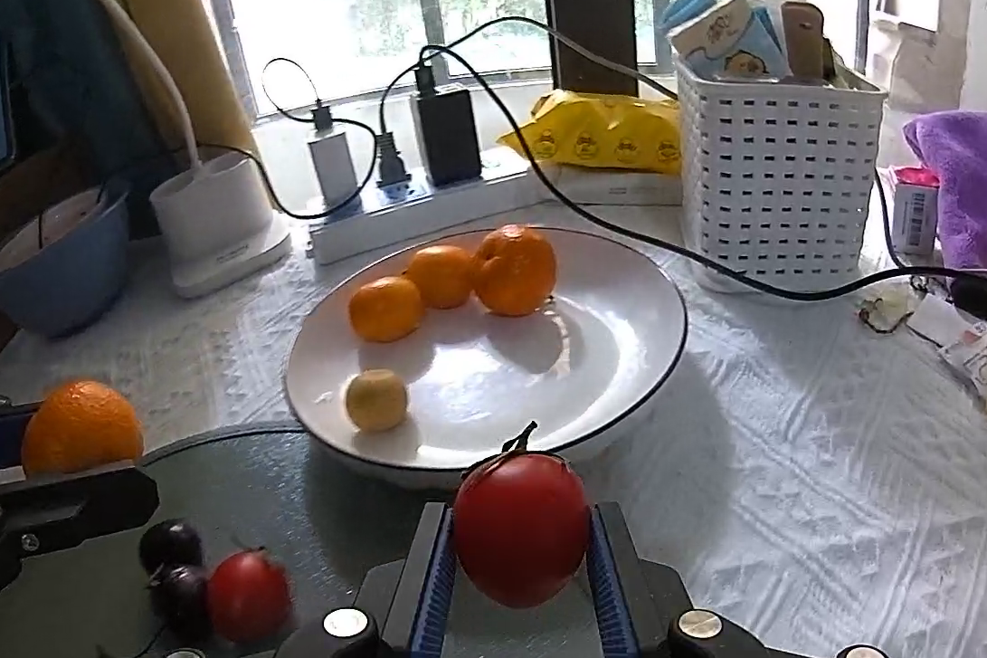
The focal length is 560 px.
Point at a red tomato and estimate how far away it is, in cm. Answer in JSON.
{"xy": [523, 529], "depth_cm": 10.7}
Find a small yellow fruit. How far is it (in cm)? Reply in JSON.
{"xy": [375, 398], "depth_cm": 21.1}
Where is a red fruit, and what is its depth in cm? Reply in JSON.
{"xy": [249, 593], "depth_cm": 15.2}
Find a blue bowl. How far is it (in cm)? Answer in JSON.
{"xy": [57, 261], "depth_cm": 29.2}
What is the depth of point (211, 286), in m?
0.358
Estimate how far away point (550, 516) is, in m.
0.108
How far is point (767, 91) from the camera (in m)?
0.209
